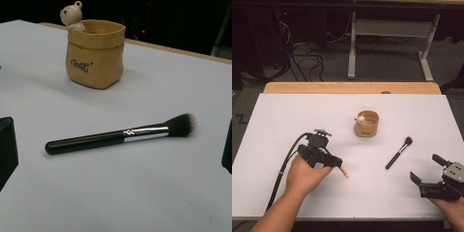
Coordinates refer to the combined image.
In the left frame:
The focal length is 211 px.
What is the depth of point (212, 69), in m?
0.358
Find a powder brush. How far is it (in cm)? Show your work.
Pixel: (123, 133)
Endpoints: (46, 144), (191, 124)
Span in pixels = √((191 - 46)² + (144 - 124)²) = 146 px
Actual span ≈ 14.1 cm
Depth = focal length × actual span / span in pixels = 211 × 14.1 / 146 = 20.4 cm
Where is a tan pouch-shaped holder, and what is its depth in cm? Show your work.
Pixel: (96, 53)
Endpoints: (67, 52), (122, 55)
Span in pixels = √((122 - 67)² + (55 - 52)²) = 55 px
Actual span ≈ 7.6 cm
Depth = focal length × actual span / span in pixels = 211 × 7.6 / 55 = 29.2 cm
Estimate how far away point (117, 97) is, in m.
0.281
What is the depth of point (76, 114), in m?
0.247
